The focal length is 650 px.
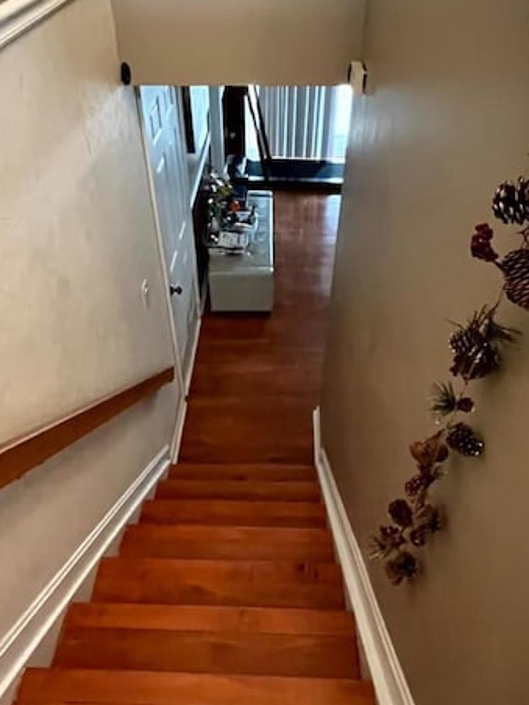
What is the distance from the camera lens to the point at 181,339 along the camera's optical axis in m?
4.07

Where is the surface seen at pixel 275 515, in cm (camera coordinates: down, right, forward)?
(70, 5, 282)

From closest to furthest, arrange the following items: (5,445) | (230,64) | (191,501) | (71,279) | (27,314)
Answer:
(5,445)
(27,314)
(71,279)
(230,64)
(191,501)

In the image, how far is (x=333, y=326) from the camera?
2.97 meters

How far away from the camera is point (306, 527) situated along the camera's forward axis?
2654mm

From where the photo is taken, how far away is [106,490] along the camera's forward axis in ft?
7.49

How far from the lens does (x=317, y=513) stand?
2.87 meters

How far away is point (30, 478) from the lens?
5.10 feet

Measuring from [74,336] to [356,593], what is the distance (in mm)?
1078

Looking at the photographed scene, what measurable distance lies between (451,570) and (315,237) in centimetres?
507

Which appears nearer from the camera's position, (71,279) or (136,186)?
(71,279)

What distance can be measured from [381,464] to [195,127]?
3.59 metres

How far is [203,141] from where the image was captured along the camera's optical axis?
16.8 feet

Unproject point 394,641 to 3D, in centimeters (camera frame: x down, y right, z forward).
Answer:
(64, 29, 145)

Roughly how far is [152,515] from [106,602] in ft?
2.81

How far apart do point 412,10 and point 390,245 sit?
1.77ft

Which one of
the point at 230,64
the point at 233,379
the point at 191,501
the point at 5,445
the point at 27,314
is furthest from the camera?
the point at 233,379

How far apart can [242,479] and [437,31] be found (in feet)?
8.54

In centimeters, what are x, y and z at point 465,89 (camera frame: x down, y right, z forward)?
(-42, 32, 103)

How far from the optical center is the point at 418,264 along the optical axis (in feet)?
4.39

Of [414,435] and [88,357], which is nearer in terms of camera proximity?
[414,435]

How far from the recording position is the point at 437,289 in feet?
3.90

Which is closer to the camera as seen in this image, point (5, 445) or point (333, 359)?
point (5, 445)
